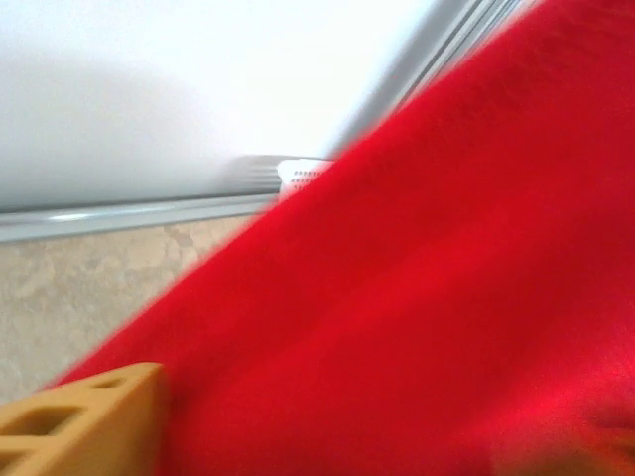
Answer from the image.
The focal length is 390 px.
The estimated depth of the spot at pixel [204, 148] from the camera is 62.1 centimetres.
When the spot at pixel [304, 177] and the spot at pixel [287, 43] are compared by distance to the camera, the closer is the spot at pixel [287, 43].
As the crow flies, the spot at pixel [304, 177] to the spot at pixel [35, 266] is 40.2 centimetres.
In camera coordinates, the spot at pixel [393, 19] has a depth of 62.6 centimetres.
